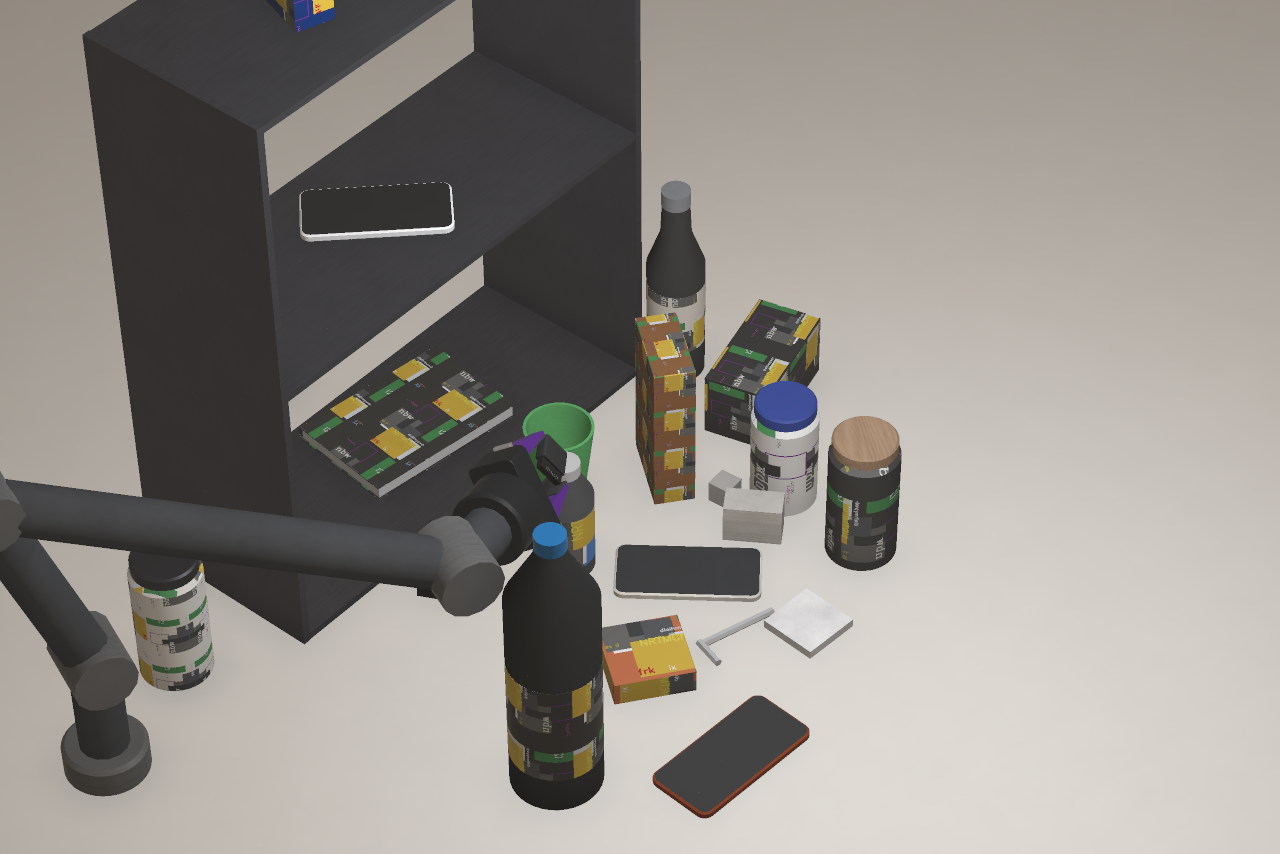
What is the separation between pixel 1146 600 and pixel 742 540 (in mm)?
397

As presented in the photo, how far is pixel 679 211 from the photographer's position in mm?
3762

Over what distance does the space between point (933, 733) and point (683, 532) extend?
354mm

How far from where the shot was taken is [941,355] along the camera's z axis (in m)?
3.93

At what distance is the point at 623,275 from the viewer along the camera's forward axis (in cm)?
382.9

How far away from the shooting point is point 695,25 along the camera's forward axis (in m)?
4.34

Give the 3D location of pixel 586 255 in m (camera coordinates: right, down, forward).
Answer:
(-0.054, -0.174, 3.852)

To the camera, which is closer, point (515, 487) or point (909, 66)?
point (515, 487)

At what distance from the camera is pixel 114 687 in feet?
11.16

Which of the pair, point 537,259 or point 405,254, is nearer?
point 405,254

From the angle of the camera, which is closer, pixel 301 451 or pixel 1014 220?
pixel 301 451

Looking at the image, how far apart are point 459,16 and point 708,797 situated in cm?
123.2

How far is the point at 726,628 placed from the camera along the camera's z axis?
363.0 cm

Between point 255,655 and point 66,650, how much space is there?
0.954 ft

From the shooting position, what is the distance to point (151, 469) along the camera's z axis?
363.9 cm

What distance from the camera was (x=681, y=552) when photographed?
370.4cm

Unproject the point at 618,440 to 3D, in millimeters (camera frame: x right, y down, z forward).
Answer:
(-22, 14, 3834)
